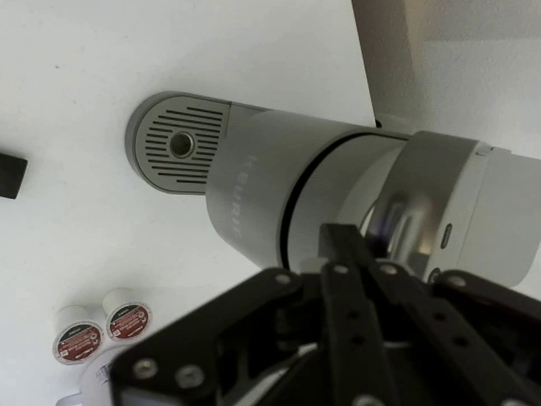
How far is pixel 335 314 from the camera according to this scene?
3.81 inches

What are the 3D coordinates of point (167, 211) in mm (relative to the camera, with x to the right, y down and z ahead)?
(-121, 10, 485)

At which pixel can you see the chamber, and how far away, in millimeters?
(429,188), 181 millimeters

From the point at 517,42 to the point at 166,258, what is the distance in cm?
59.7

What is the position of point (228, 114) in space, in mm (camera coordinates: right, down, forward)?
(-50, -105, 487)

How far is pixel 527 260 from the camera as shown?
361mm

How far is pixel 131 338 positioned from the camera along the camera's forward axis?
45.0 cm

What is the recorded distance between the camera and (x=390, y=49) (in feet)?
2.616

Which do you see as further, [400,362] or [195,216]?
[195,216]

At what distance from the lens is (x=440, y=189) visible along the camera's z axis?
18.0 centimetres

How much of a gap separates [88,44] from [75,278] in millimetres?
241

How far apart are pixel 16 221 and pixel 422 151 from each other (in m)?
0.379

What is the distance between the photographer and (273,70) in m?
0.510

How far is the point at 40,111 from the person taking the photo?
1.258ft

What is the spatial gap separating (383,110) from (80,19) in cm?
66.5

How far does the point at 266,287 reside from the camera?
0.115m

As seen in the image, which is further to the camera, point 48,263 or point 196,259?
point 196,259

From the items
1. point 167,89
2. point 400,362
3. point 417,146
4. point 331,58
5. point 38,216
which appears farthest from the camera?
point 331,58
